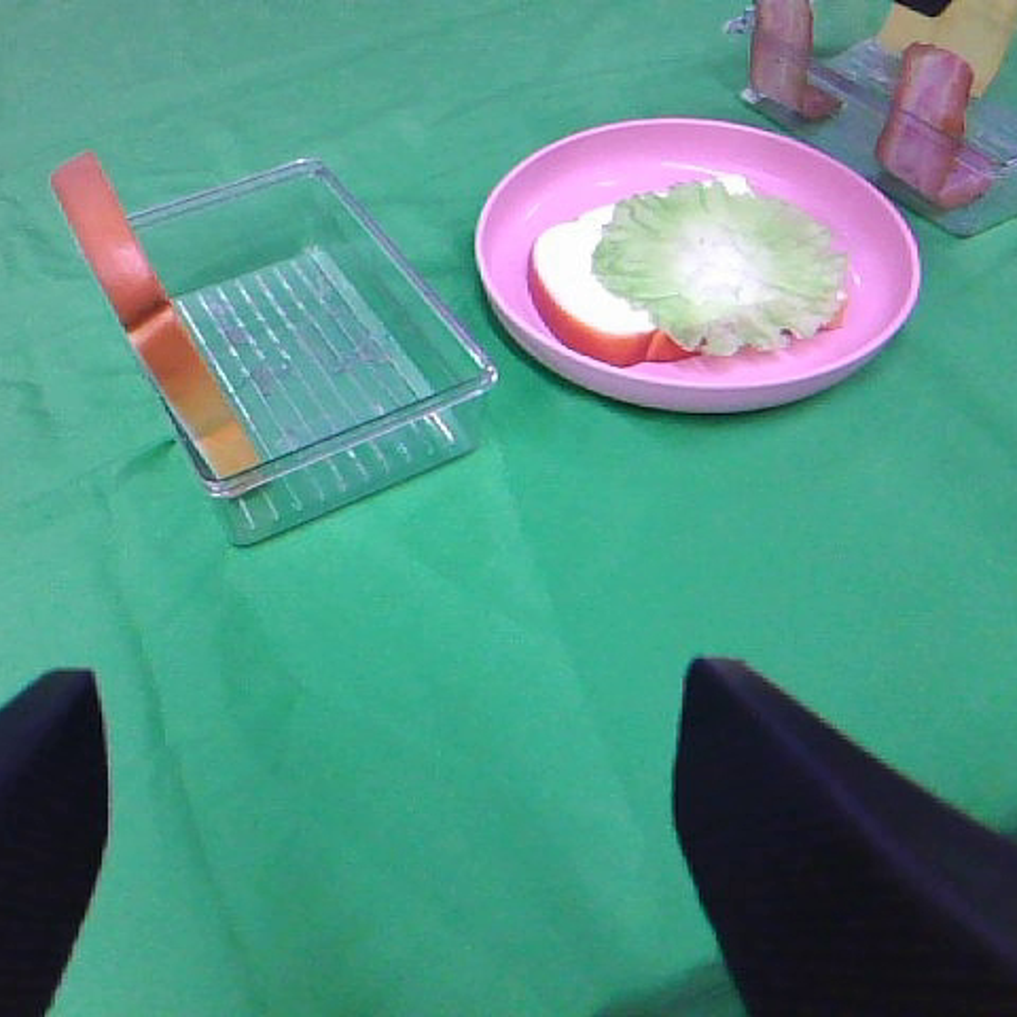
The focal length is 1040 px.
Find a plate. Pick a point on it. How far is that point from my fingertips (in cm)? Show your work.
Where the fingertips would meet: at (385, 737), depth ~ 12.1 cm
Plate: at (594, 168), depth ~ 58.1 cm
Ahead = object depth - fingertip depth = 58.1 - 12.1 = 46.0 cm
Right of the fingertips ~ 11.6 cm
Down from the fingertips ~ -19.5 cm
Total distance = sqrt(ahead**2 + right**2 + down**2) = sqrt(46.0**2 + 11.6**2 + (-19.5)**2) = 51.3 cm
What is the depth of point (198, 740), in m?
0.387
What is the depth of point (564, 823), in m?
0.360
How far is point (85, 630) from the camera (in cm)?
42.2
